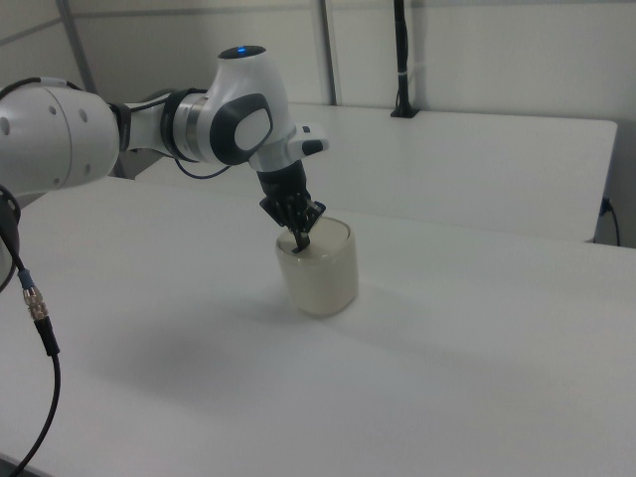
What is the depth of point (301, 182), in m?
0.963
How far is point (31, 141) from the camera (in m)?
0.582
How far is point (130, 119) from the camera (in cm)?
80.9
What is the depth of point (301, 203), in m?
0.976
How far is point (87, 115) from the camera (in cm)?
62.8
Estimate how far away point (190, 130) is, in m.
0.813
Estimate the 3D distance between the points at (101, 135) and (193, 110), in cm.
19.6
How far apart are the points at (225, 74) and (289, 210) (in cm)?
25.7
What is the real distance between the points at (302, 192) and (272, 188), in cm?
5.0
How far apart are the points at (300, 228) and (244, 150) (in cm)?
23.6
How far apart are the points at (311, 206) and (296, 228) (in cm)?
6.3
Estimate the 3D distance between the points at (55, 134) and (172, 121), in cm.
24.8
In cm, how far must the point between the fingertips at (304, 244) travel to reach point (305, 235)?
2.9
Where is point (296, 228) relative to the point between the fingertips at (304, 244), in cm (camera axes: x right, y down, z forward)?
-1.3, -2.9, -4.1
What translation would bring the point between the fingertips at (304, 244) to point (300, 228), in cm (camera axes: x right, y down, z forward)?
-0.6, -2.9, -4.3
